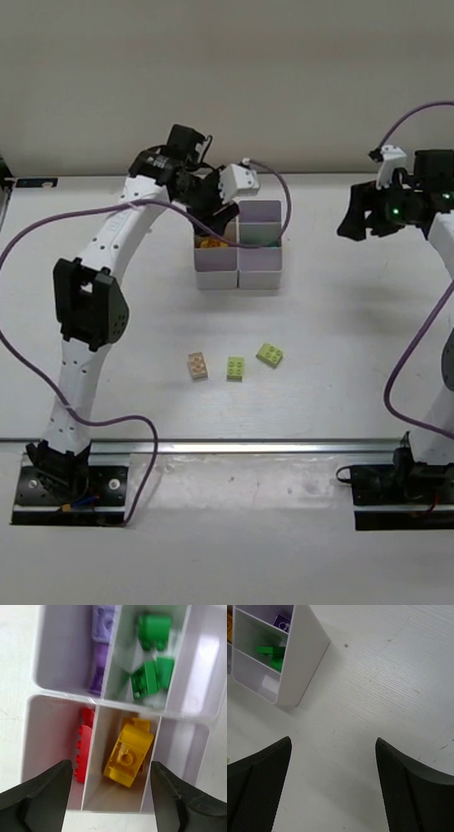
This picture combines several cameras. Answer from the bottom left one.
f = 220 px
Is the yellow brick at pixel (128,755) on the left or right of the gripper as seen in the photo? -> Right
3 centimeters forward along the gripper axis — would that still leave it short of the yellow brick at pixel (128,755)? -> Yes
